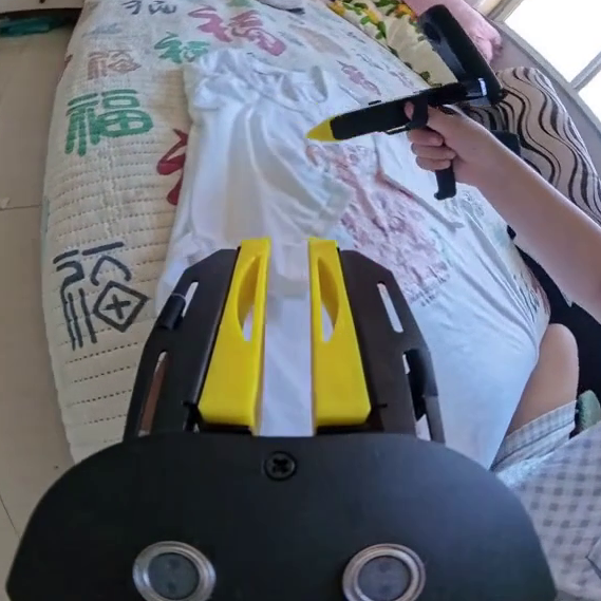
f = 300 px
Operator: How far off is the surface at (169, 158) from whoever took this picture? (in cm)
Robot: Maybe 21.7 cm.
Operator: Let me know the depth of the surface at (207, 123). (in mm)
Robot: I'd estimate 241 mm.
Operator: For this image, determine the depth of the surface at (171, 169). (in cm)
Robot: The depth is 21.4 cm.
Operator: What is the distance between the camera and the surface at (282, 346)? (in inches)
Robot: Estimated at 7.8 in.
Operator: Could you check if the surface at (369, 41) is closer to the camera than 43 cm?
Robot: no
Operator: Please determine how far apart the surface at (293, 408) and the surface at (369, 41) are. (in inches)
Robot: Somewhere around 51.6 in.
